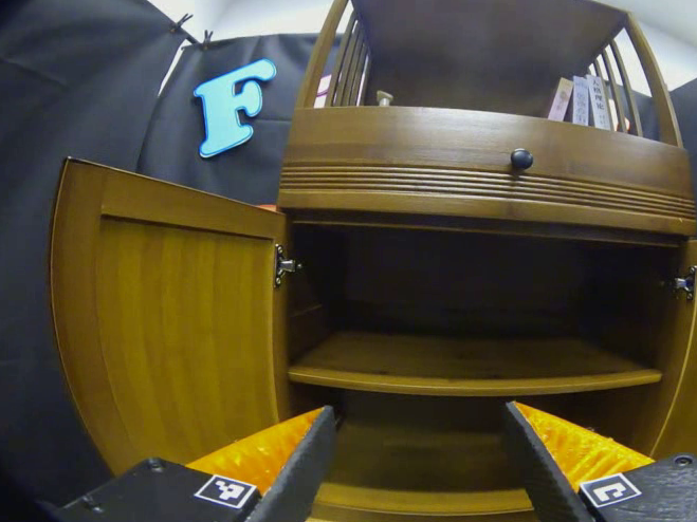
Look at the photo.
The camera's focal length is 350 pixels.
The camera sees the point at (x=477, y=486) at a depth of 42.0cm.
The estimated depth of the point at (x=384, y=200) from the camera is 34.7cm.
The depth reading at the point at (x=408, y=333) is 63.6cm.
